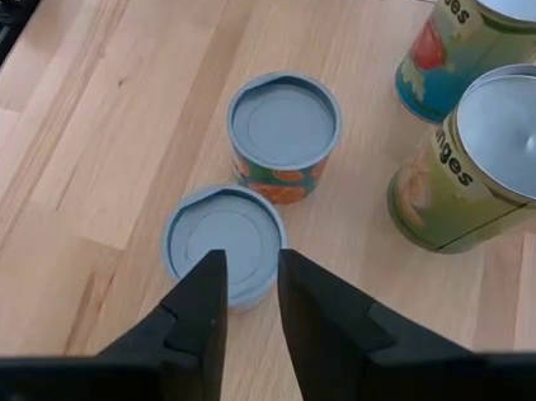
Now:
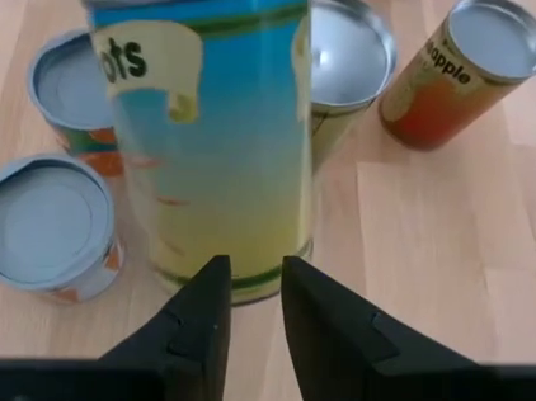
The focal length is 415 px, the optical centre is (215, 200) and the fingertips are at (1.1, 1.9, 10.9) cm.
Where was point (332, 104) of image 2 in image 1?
[532, 198]
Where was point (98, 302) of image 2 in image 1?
[247, 317]
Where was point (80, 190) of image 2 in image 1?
[256, 222]
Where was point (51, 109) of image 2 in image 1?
[240, 141]
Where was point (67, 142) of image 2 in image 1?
[247, 172]
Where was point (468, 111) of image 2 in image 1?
out of view
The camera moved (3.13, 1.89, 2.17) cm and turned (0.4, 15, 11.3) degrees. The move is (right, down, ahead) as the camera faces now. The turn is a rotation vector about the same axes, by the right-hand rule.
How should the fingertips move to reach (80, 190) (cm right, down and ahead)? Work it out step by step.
Same point in image 1: (256, 222)
Lens distortion: small
Corrected for the turn = (256, 222) rotated by (-0.4, -15, -11.3) degrees = (151, 227)
Disparity in x = 151 - 80 = 71 px
Pixels from centre = 151 - 215 = -64 px
Depth = (focal length × move right - pixels from centre × move ahead) / disparity = (415 × 3.13 - (-64) × 2.17) / 71 = (1298.95 - (-138.88)) / 71 = 1437.83 / 71 = 20.3 cm
Right of the camera = (x - centre x) × depth / focal length = (80 - 215) × 20.3 / 415 = -6.6 cm
Down from the camera = (y - centre y) × depth / focal length = (190 - 200) × 20.3 / 415 = -0.5 cm
Offset = (right, down, depth) - fingertips = (-6.6, -0.5, 20.3) - (1.1, 1.9, 10.9) = (-7.7, -2.4, 9.4) cm
Between the fingers? no
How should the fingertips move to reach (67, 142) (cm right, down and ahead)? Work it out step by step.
Same point in image 1: (247, 172)
Lens distortion: small
Corrected for the turn = (247, 172) rotated by (-0.4, -15, -11.3) degrees = (132, 180)
Disparity in x = 132 - 67 = 65 px
Pixels from centre = 132 - 215 = -83 px
Depth = (focal length × move right - pixels from centre × move ahead) / disparity = (415 × 3.13 - (-83) × 2.17) / 65 = (1298.95 - (-180.11)) / 65 = 1479.06 / 65 = 22.8 cm
Right of the camera = (x - centre x) × depth / focal length = (67 - 215) × 22.8 / 415 = -8.1 cm
Down from the camera = (y - centre y) × depth / focal length = (142 - 200) × 22.8 / 415 = -3.2 cm
Offset = (right, down, depth) - fingertips = (-8.1, -3.2, 22.8) - (1.1, 1.9, 10.9) = (-9.2, -5.1, 11.9) cm
Between the fingers? no
